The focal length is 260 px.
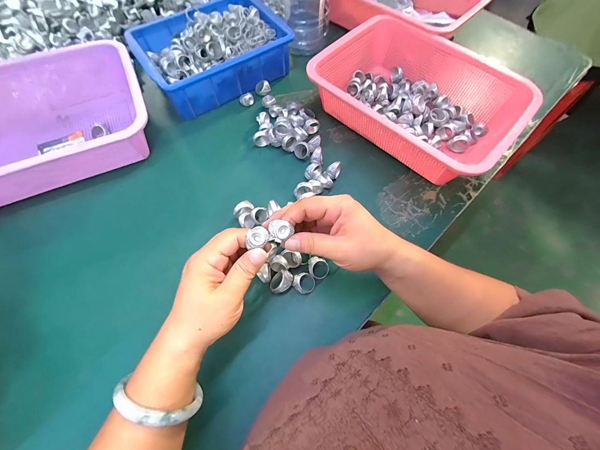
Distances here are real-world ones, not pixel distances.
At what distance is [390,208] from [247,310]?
24.5 cm

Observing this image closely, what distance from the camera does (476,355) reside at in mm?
189

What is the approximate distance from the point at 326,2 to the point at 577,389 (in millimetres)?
629

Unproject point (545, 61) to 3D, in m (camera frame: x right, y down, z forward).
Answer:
(0.475, -0.316, 0.498)

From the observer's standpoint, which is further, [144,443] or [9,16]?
[9,16]

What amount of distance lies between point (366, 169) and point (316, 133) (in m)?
0.107

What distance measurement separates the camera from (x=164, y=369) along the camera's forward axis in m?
0.206

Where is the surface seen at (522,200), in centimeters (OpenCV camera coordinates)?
(109.0, -12.0, 126.6)

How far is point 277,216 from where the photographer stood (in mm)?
257

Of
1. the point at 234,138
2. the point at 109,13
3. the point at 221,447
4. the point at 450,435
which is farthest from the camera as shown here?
the point at 109,13

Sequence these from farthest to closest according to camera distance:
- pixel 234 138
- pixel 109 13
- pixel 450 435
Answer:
1. pixel 109 13
2. pixel 234 138
3. pixel 450 435

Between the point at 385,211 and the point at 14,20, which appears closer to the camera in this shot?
the point at 385,211

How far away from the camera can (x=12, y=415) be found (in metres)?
0.286

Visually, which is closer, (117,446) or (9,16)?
(117,446)

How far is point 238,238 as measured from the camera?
24.0 centimetres

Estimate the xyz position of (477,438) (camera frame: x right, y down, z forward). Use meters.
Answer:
(0.102, 0.123, 0.150)

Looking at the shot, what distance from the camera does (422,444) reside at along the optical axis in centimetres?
15.8

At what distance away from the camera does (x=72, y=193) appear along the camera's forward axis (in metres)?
0.405

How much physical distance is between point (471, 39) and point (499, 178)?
2.799ft

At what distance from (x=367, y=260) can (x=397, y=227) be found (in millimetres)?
155

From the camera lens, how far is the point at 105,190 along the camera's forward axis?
0.407m

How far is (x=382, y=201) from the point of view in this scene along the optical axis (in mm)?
391

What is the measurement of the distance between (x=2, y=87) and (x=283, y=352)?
2.084 feet
